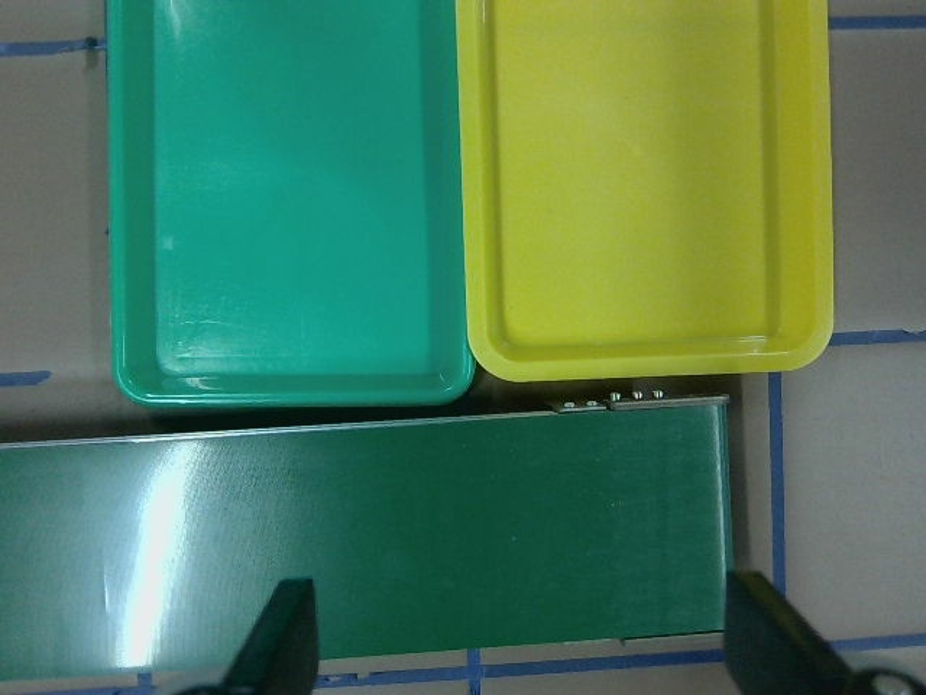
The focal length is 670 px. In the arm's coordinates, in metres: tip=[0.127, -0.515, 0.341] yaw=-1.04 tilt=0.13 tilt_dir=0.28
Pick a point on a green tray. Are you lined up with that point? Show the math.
Green tray: pixel (287, 232)
Going straight down, the gripper lands at: (473, 451)
Offset right in the picture ~ -0.133 m
Offset up in the picture ~ 0.155 m
Picture right, in the arm's axes = (cos(yaw), sin(yaw)) = (cos(-1.04), sin(-1.04)) = (0.506, -0.862)
Picture up, in the arm's axes = (-sin(yaw), cos(yaw)) = (0.862, 0.506)
Move = offset right * picture right + offset up * picture up = -0.133 * (0.506, -0.862) + 0.155 * (0.862, 0.506) = (0.066, 0.193) m
Goal = tip + move = (0.127, -0.515) + (0.066, 0.193) = (0.193, -0.322) m
Length of the move = sqrt(0.066**2 + 0.193**2) = 0.204 m
Lined up (within 0.02 m)? 0.204 >= 0.02, so no
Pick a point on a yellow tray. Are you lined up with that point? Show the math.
Yellow tray: pixel (647, 199)
Going straight down, the gripper lands at: (473, 451)
Offset right in the picture ~ 0.137 m
Offset up in the picture ~ 0.180 m
Picture right, in the arm's axes = (cos(yaw), sin(yaw)) = (cos(-1.04), sin(-1.04)) = (0.506, -0.862)
Picture up, in the arm's axes = (-sin(yaw), cos(yaw)) = (0.862, 0.506)
Move = offset right * picture right + offset up * picture up = 0.137 * (0.506, -0.862) + 0.180 * (0.862, 0.506) = (0.224, -0.027) m
Goal = tip + move = (0.127, -0.515) + (0.224, -0.027) = (0.351, -0.542) m
Length of the move = sqrt(0.224**2 + (-0.027)**2) = 0.226 m
Lined up (within 0.02 m)? 0.226 >= 0.02, so no
